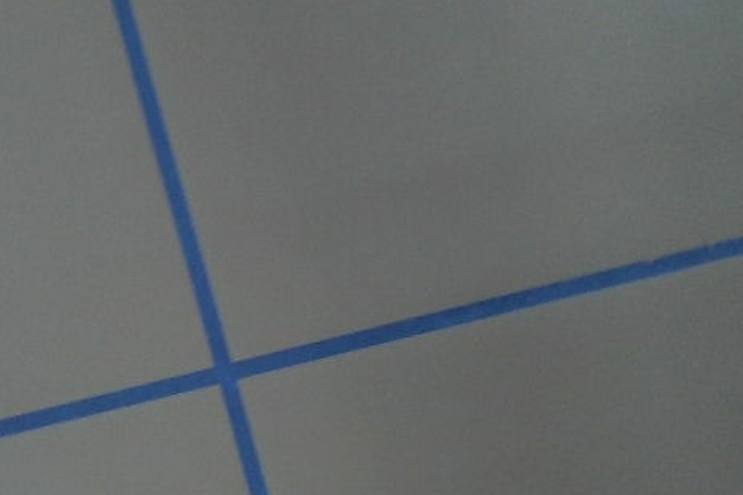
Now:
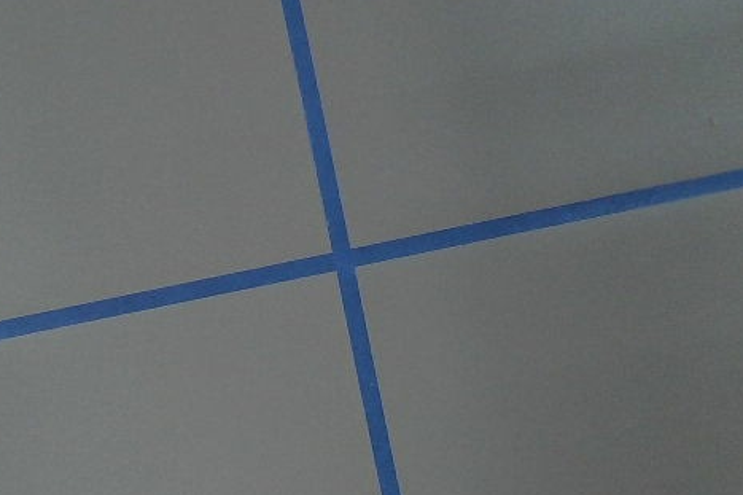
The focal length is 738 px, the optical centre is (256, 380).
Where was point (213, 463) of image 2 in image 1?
out of view
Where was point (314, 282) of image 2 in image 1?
[198, 395]
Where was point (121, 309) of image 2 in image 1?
[8, 431]
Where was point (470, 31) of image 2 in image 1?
[339, 139]
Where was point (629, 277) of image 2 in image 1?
[508, 378]
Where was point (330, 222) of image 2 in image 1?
[210, 335]
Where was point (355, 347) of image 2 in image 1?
[241, 459]
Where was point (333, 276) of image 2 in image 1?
[217, 388]
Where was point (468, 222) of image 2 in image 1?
[346, 329]
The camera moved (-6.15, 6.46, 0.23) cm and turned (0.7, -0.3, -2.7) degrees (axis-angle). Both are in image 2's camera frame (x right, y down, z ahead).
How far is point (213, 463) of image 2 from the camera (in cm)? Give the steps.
In image 1: out of view, so can't triangulate
Depth ≈ 40.0 cm
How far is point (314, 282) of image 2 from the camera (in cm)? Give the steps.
In image 1: (198, 395)
Lens distortion: small
With the camera's turn undone = (198, 395) rotated by (-0.7, 0.3, 2.7) degrees = (201, 401)
Disparity in y = 401 - 282 = 119 px
Pixels from centre = 401 - 380 = 21 px
Depth = (focal length · move down - pixels from centre · move ahead) / disparity = (738 · 6.46 - 21 · 0.23) / 119 = (4767.48 - 4.83) / 119 = 4762.65 / 119 = 40.0 cm
